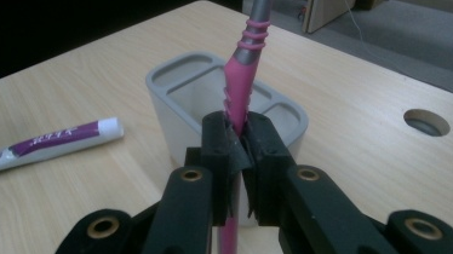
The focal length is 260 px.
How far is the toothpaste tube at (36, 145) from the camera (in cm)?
31.9
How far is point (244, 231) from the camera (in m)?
0.255
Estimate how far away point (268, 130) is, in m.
0.090
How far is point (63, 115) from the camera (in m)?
0.395
